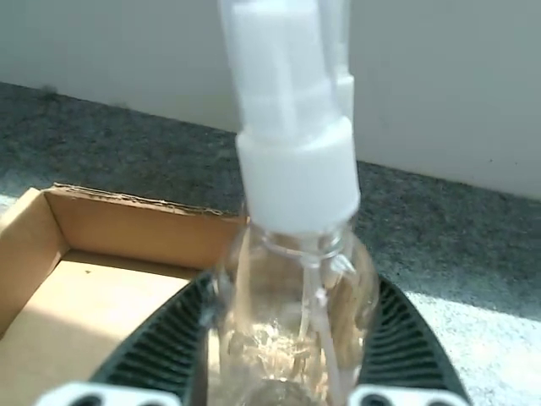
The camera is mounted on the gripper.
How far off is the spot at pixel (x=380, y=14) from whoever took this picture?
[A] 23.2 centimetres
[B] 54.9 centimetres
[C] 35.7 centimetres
A
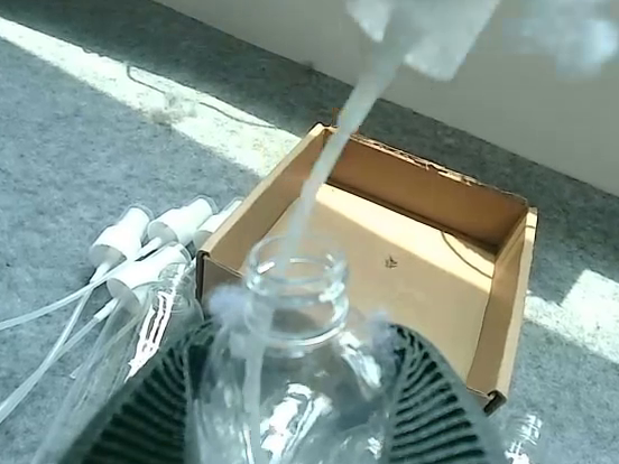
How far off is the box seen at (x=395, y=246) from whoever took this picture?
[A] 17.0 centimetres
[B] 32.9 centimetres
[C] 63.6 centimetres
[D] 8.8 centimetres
B
